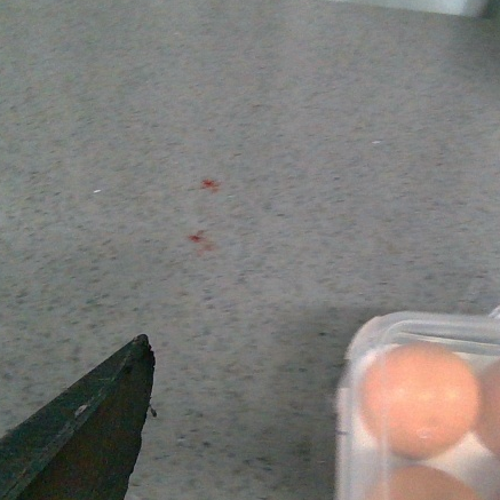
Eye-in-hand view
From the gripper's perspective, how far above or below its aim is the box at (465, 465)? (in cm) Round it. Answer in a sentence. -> In the gripper's frame, the box at (465, 465) sits relative to its pointing line, up or down, at 7 cm down.
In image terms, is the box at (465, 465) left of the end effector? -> nope
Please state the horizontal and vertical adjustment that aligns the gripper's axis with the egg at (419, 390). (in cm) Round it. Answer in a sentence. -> Centering the claw on the egg at (419, 390) means moving it 3 cm right and 4 cm down.
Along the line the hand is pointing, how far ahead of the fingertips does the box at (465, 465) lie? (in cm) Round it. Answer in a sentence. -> The fingertips would draw even with the box at (465, 465) after a forward move of 2 cm.
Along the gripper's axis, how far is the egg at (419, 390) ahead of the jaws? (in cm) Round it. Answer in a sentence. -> The approach depth from the fingertips to the egg at (419, 390) is about 3 cm.
